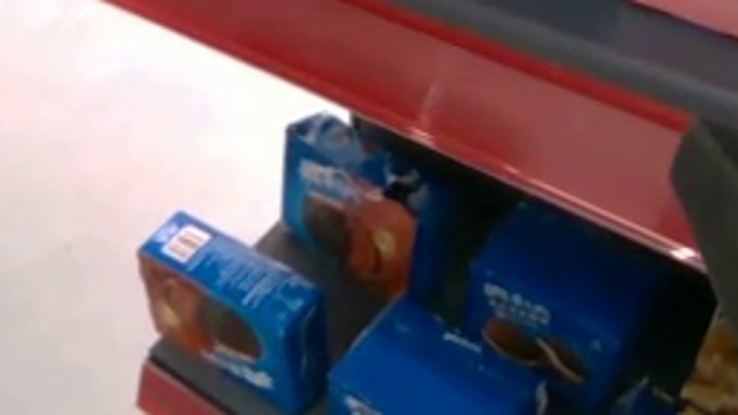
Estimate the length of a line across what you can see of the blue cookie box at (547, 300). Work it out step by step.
Actual size ≈ 11.1 cm
Edges: (473, 265), (634, 341)
Apparent size = sqrt((634 - 473)^2 + (341 - 265)^2) = 178 px
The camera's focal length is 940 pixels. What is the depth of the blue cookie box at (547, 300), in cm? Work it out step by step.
Distance from the camera = focal length * actual size / apparent size = 940 * 11.1 / 178 = 58.6 cm
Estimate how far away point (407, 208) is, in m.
0.65
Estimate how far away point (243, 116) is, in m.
1.58
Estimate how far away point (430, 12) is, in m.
0.32
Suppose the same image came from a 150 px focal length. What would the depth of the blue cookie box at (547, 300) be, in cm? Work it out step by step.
Distance from the camera = focal length * actual size / apparent size = 150 * 11.1 / 178 = 9.4 cm
